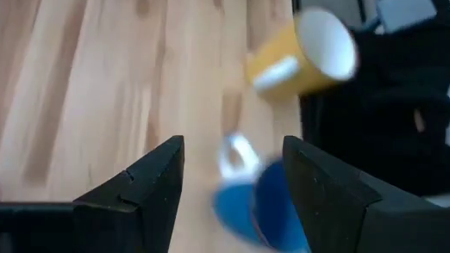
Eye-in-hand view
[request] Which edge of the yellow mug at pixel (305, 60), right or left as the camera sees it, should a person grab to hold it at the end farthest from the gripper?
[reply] right
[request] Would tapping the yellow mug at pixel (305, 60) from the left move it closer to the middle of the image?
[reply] no
